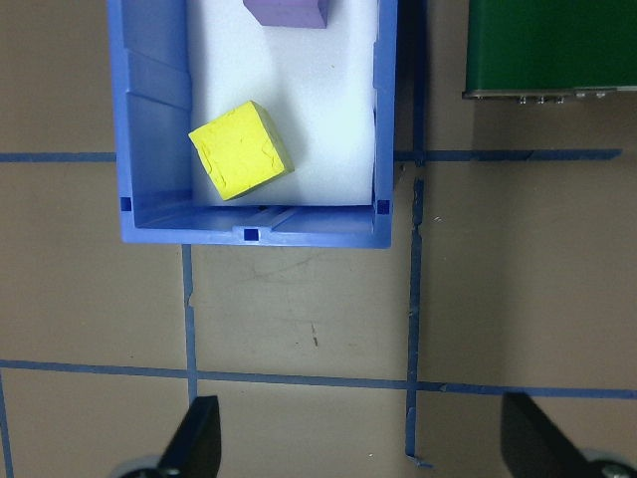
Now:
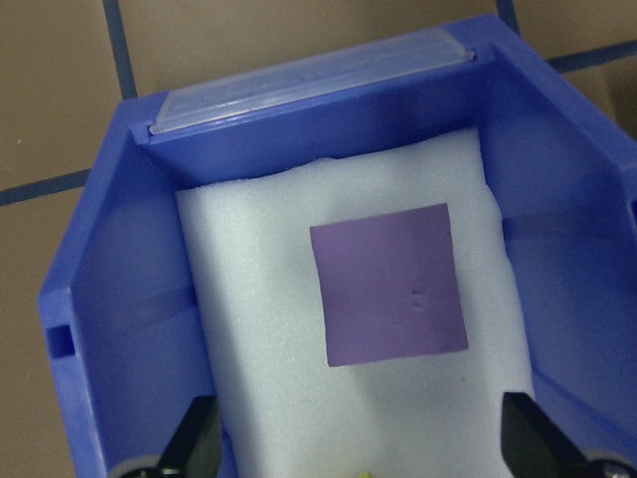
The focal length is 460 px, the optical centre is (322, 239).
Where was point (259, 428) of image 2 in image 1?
[209, 75]
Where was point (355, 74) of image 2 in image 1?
out of view
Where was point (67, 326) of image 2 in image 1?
out of view
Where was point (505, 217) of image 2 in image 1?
out of view
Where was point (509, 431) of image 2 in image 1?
on the gripper
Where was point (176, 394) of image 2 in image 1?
[161, 16]
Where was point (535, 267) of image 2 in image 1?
out of view
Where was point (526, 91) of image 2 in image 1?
out of view
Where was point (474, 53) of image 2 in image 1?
out of view
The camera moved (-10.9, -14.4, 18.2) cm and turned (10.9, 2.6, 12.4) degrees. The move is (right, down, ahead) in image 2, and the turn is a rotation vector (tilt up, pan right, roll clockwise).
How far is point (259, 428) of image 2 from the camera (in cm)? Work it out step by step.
Match in image 1: (209, 75)
Lens distortion: small
Without the rotation = (209, 75) rotated by (-10.9, -2.6, -12.4) degrees = (169, 195)
Parallax in y = 195 − 428 = -233 px
Pixels from centre = 195 − 239 = -44 px
Depth = (focal length × move down − pixels from centre × move ahead) / parallax = (460 × (-14.4) − (-44) × 18.2) / (-233) = (-6624 − (-800.8)) / (-233) = -5823.2 / (-233) = 25.0 cm
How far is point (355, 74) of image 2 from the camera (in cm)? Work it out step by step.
Match in image 1: out of view, so can't triangulate
Depth ≈ 21.9 cm
